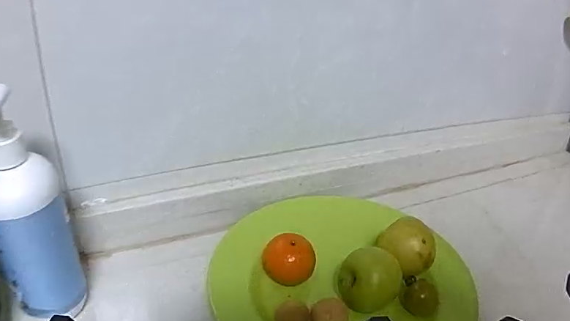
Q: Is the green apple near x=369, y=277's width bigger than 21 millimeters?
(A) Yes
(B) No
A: (A)
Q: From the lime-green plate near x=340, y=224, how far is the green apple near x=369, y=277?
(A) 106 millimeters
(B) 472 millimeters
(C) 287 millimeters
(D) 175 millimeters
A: (A)
